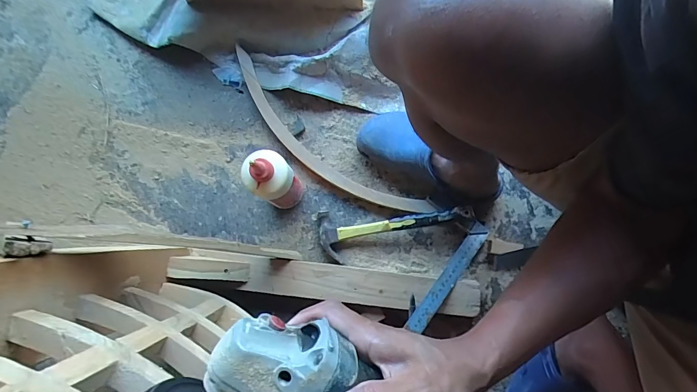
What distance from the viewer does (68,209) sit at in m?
0.700

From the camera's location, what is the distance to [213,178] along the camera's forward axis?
0.712m

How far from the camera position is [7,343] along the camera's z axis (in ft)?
1.019

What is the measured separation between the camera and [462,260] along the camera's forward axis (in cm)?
64.1

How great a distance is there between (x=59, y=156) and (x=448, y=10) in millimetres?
774

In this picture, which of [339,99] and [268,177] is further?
[339,99]

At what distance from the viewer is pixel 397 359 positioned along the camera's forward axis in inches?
11.05

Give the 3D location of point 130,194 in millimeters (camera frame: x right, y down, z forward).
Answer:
(-396, -3, 705)

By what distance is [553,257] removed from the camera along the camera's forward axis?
1.139ft

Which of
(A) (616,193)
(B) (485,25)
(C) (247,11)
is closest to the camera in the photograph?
(B) (485,25)

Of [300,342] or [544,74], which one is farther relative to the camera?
[300,342]

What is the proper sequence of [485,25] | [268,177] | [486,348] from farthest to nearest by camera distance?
[268,177]
[486,348]
[485,25]

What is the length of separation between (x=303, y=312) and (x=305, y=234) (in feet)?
1.250

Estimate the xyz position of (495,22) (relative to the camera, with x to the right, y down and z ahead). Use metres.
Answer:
(0.080, -0.095, 0.212)

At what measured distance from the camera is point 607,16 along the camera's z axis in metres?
0.250

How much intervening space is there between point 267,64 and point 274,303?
0.435 meters

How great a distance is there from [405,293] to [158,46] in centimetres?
64.3

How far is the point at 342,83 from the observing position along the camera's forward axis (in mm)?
708

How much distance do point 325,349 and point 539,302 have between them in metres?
0.181

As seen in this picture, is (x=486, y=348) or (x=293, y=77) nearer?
(x=486, y=348)

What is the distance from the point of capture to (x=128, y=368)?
1.012 ft

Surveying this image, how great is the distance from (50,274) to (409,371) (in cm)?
32.5

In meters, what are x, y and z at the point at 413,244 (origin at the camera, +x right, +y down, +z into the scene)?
(0.114, 0.086, 0.682)
